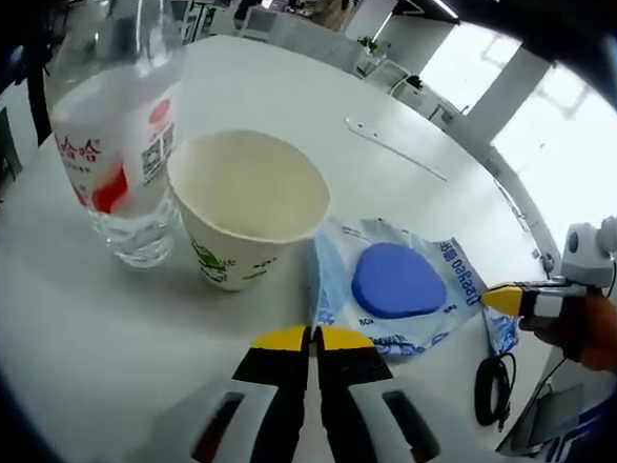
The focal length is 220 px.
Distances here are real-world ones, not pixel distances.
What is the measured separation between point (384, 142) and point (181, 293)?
411 mm

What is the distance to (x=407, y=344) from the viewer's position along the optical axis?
0.150 m

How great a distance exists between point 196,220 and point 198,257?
0.044 m

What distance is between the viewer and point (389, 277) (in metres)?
0.173

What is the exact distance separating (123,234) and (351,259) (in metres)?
0.159

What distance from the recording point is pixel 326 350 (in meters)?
0.085

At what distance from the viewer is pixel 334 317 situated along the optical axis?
14.0cm

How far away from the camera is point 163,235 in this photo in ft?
0.355

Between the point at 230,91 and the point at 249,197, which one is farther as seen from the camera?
the point at 230,91

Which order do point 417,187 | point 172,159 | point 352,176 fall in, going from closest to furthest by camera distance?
point 172,159
point 352,176
point 417,187

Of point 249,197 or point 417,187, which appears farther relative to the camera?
point 417,187

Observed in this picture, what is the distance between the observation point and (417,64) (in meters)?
3.185

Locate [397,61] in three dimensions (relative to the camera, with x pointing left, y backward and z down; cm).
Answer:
(-205.7, -373.5, -396.0)

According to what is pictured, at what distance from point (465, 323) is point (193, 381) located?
0.287m

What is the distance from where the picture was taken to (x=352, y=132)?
358mm

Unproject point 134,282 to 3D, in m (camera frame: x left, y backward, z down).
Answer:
(0.115, -0.109, 0.034)

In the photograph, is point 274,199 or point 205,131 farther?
point 205,131

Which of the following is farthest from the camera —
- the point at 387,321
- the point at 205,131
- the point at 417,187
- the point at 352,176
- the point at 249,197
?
the point at 417,187

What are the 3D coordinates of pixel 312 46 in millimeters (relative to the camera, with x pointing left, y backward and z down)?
(-13, -738, -823)

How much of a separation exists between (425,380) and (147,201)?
9.48 inches

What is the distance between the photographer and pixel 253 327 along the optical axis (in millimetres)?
130

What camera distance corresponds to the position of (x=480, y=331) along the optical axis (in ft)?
0.699

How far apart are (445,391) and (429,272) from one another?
0.431 ft
